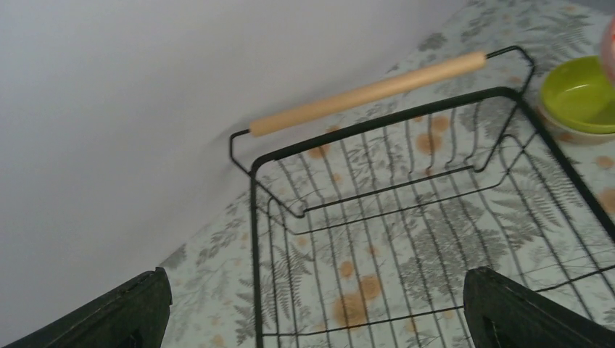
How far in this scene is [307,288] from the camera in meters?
0.444

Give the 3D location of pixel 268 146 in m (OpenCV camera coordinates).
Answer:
(-0.066, -0.043, 0.519)

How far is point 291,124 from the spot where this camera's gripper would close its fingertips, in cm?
26.7

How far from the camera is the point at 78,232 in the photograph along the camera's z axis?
393mm

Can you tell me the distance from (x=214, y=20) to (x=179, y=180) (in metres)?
0.222

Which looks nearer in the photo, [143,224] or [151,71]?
[151,71]

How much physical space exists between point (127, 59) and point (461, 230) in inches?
17.51

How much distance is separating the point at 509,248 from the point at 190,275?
464 millimetres

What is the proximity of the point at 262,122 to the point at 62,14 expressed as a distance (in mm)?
192

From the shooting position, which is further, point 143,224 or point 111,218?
point 143,224

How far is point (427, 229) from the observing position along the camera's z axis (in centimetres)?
43.6

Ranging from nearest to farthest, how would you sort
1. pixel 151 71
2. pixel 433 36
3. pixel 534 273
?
pixel 151 71
pixel 534 273
pixel 433 36

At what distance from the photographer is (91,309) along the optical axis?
6.8 centimetres

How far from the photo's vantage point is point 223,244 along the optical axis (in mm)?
513

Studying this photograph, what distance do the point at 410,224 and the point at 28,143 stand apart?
451 mm

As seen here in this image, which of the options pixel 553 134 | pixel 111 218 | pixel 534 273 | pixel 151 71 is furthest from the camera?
pixel 553 134

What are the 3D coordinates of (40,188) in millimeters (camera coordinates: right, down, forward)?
(-287, 17, 331)

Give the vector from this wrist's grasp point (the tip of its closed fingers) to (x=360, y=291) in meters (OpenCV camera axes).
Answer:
(0.067, 0.126, 0.327)

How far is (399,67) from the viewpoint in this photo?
583 millimetres

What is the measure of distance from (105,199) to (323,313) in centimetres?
31.7

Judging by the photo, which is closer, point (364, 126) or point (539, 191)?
point (364, 126)

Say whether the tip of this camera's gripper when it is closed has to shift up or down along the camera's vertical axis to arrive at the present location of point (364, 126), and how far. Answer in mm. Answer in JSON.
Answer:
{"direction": "up", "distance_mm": 88}

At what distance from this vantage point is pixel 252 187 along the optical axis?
365mm

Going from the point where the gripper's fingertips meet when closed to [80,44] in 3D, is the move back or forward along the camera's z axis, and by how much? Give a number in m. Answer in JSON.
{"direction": "forward", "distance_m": 0.180}

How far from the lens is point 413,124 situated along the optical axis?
1.704 ft

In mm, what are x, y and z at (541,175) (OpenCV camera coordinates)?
(319, 3, 427)

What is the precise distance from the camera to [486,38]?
1.834 feet
